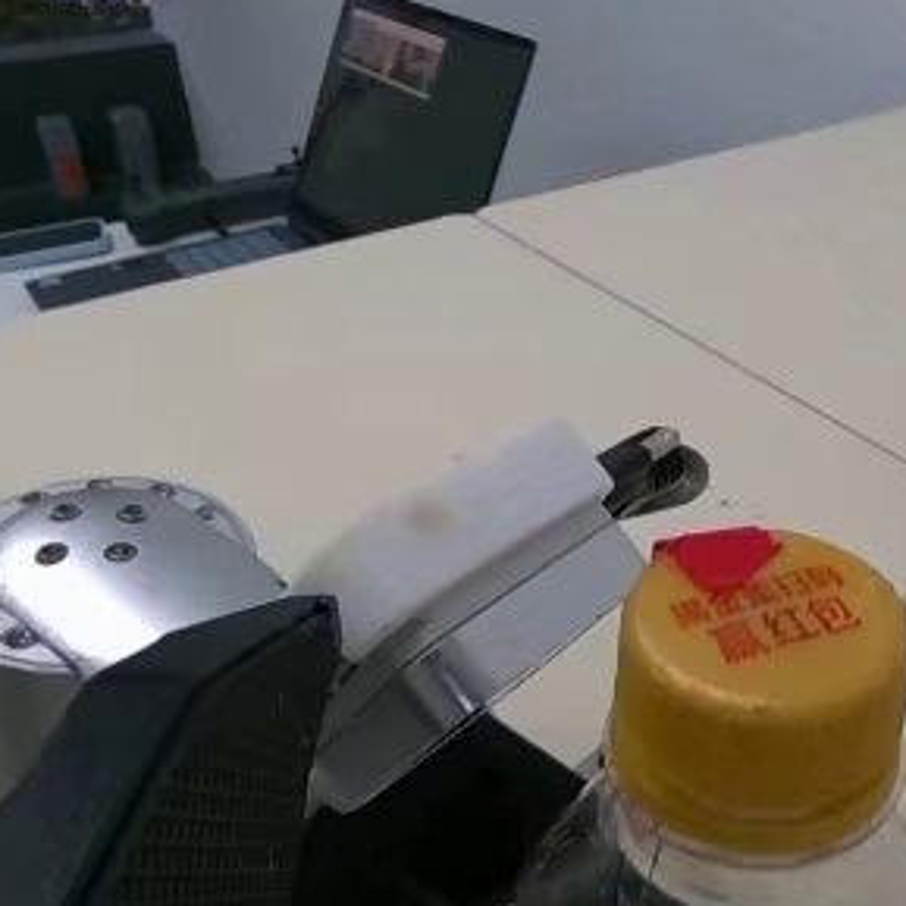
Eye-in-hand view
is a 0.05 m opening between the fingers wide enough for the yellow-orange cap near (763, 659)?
Yep

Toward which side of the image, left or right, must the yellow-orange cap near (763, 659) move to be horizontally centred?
Left

